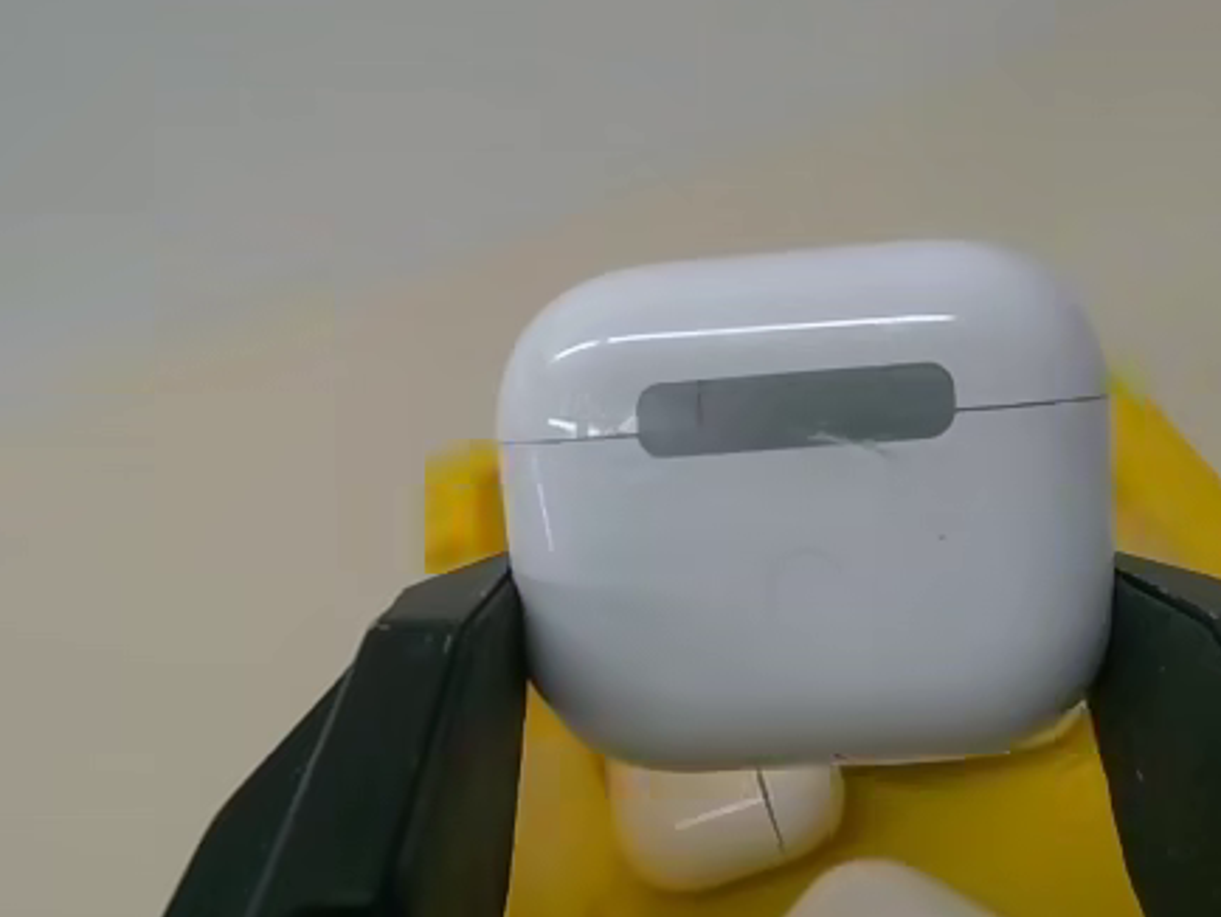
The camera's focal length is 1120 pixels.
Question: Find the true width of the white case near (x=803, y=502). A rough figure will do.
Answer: 5 cm

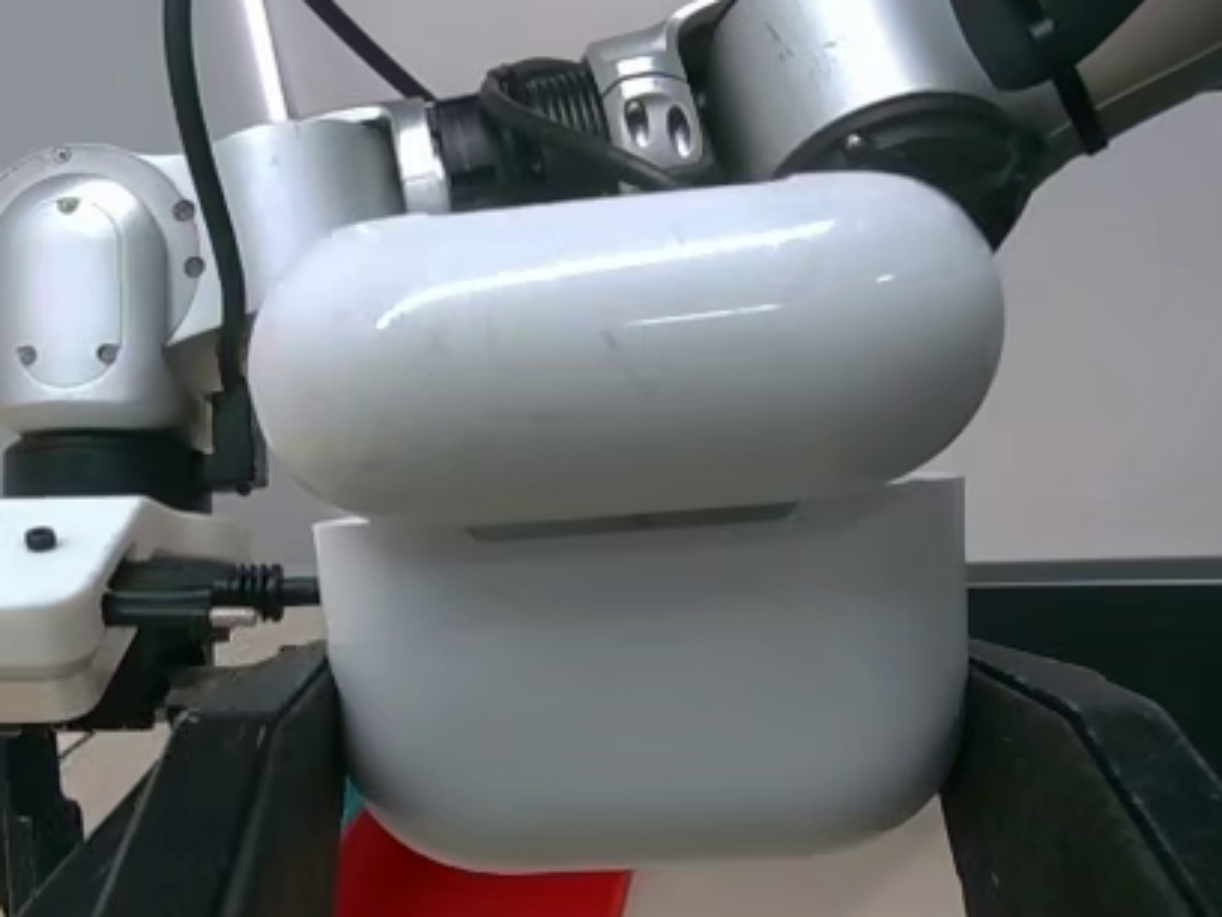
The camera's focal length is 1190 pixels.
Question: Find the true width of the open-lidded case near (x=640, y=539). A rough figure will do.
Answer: 5 cm

